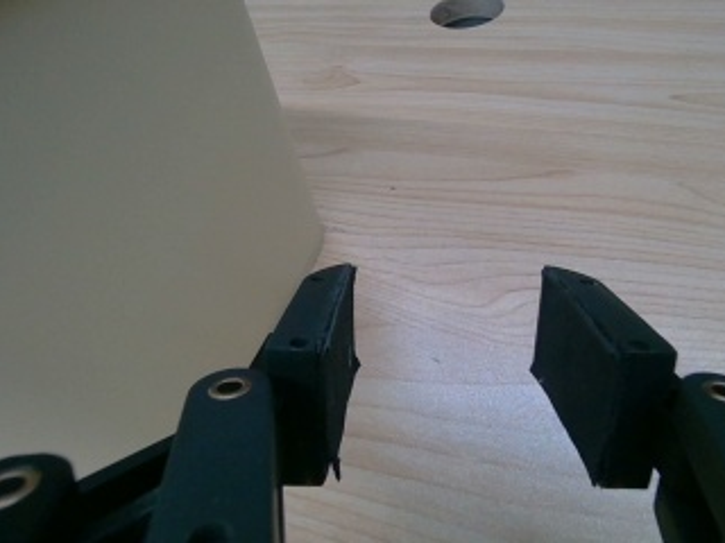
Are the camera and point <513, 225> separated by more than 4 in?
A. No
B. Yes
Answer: B
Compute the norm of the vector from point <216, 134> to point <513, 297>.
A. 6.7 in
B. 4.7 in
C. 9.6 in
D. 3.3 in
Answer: B
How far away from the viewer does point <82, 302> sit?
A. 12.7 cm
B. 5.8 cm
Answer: A
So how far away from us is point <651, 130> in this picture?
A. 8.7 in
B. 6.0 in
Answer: A
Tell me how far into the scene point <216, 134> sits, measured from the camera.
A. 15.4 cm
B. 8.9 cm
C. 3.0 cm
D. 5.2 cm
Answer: A
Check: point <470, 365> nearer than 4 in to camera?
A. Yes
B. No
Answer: B
